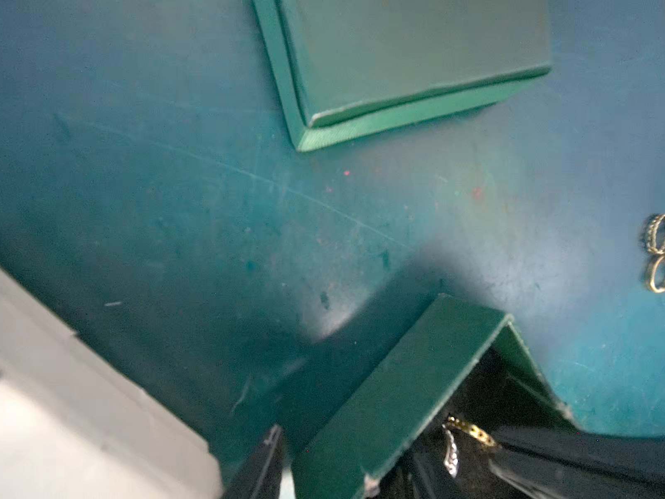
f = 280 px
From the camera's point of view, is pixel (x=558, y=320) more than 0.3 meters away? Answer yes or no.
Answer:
No.
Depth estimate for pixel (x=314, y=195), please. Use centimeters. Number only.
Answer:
9.1
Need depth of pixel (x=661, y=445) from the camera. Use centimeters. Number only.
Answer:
5.9
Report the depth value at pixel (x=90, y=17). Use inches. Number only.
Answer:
2.9
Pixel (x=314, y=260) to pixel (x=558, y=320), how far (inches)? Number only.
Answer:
4.6
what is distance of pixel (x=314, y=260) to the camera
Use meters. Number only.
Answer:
0.092
